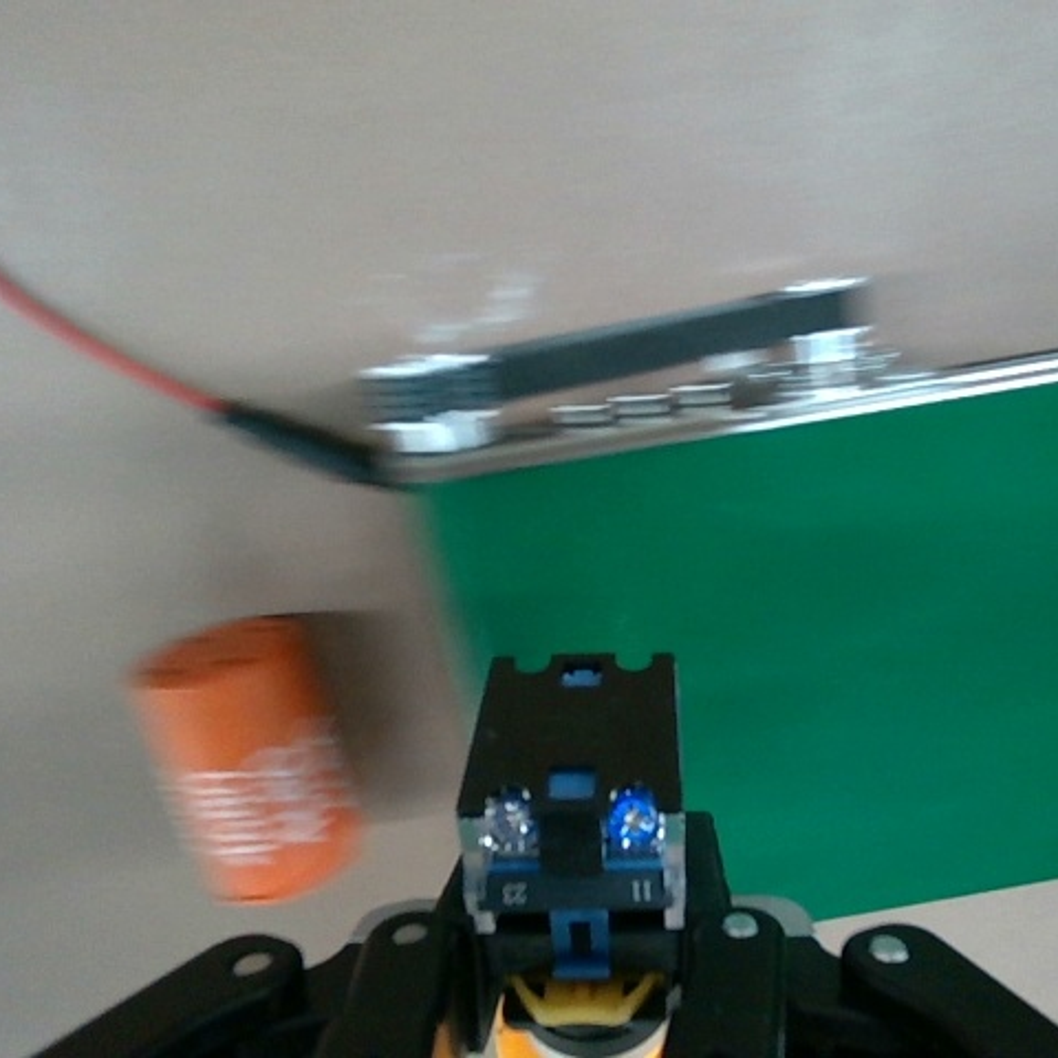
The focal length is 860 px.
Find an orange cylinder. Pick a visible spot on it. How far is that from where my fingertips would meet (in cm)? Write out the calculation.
Where the fingertips would meet: pixel (596, 861), depth ≈ 16.4 cm
Orange cylinder: pixel (234, 715), depth ≈ 24.9 cm
Ahead = object depth − fingertip depth = 24.9 − 16.4 = 8.5 cm
Right of the fingertips ≈ -11.1 cm
Down from the fingertips ≈ -1.1 cm
Distance = √(ahead² + right² + down²) = √(8.5² + (-11.1)² + (-1.1)²) = 14.0 cm
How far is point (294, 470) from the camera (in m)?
0.27
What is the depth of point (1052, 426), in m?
0.21
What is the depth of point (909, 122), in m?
0.24
